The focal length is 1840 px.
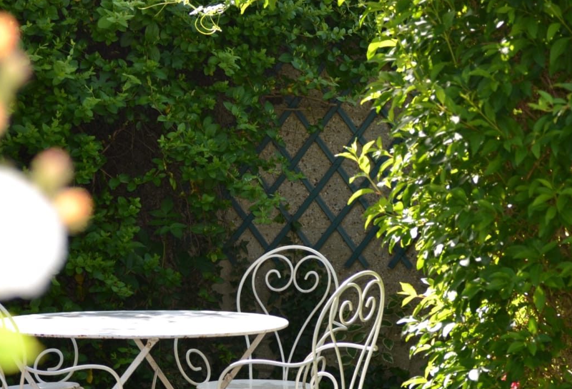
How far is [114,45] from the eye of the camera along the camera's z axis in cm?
887

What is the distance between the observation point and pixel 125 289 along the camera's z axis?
830cm

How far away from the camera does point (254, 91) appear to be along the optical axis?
9064 millimetres

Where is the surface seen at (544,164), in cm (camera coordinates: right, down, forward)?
(61, -7, 440)

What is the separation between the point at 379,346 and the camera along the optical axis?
31.1 feet

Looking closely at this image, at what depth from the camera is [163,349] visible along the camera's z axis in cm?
887

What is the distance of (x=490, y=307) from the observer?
14.8 ft

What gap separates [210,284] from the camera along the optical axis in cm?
908

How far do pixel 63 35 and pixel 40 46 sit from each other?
0.60 ft

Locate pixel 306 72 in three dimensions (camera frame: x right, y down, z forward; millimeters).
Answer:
(102, -607, 9140)

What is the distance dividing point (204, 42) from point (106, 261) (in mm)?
1157

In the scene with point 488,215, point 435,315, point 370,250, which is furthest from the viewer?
point 370,250

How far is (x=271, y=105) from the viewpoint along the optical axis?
29.9 feet

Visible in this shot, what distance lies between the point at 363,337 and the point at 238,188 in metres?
1.21

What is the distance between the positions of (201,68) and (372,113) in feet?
3.48

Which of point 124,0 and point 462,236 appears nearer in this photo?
point 462,236

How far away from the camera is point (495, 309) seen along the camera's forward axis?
14.8 feet

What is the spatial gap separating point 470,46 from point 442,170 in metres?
0.31

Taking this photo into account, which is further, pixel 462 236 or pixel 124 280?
pixel 124 280

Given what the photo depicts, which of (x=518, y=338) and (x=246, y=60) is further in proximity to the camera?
(x=246, y=60)

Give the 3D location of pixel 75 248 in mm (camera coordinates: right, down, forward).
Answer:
(-963, 245, 8396)

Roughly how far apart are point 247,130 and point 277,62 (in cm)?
48

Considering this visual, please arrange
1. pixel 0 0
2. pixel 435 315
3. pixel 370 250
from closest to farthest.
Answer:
pixel 435 315, pixel 0 0, pixel 370 250
